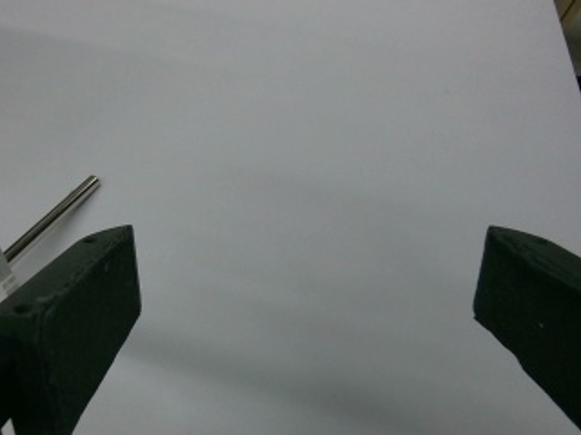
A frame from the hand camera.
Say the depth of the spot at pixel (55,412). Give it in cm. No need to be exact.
Approximately 6 centimeters.
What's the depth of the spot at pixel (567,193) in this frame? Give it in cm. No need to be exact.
Approximately 20 centimeters.
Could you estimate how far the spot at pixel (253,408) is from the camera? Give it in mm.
Approximately 130 millimeters.
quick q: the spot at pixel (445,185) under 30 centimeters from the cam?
Yep.
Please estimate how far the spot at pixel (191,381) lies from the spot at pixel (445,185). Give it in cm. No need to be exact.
Approximately 15 centimeters.
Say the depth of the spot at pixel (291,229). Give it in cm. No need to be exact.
Approximately 18 centimeters.
